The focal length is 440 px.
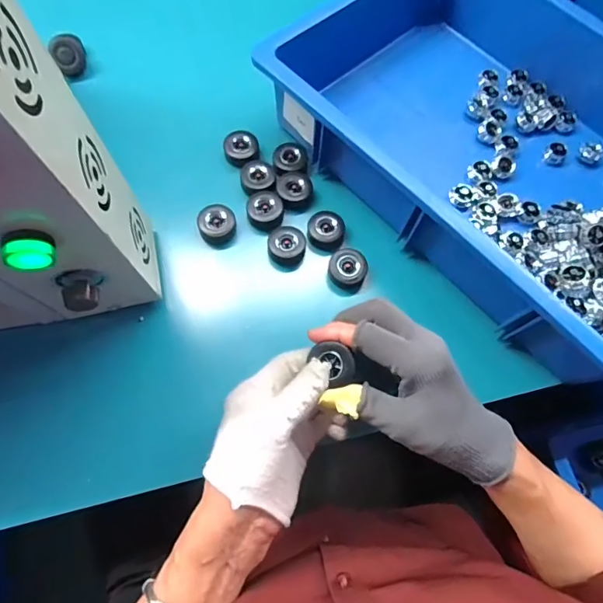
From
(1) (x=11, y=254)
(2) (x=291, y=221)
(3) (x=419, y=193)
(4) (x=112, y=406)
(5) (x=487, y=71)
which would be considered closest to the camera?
(1) (x=11, y=254)

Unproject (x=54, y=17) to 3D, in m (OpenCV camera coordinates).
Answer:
(-0.333, -0.382, 0.587)

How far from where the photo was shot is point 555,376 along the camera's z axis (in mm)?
405

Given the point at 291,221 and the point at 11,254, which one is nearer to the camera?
the point at 11,254

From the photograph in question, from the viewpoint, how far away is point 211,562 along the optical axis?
0.944ft

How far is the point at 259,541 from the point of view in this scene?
11.79 inches

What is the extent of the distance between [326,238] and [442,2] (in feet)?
1.155

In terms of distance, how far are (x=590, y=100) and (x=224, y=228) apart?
17.30 inches

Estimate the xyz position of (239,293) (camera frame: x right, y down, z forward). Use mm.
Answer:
(-102, -14, 724)

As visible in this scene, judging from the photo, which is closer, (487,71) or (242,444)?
(242,444)

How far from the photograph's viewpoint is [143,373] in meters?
0.649

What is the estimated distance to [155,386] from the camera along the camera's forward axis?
2.180 feet

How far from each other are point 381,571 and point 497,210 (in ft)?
1.158

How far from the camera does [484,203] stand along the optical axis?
0.453 metres

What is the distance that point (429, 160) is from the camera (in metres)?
0.507

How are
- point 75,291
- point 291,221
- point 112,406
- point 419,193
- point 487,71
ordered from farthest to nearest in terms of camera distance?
point 112,406, point 487,71, point 291,221, point 419,193, point 75,291

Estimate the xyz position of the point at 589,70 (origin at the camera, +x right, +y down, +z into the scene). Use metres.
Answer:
(0.315, -0.253, 0.477)

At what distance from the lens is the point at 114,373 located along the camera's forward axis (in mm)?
615

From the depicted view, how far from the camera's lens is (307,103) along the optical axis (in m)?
0.395

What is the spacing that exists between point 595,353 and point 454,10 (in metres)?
0.452

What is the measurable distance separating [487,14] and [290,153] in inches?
11.85

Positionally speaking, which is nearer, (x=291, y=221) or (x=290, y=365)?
(x=290, y=365)

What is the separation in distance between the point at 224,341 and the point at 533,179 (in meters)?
0.495
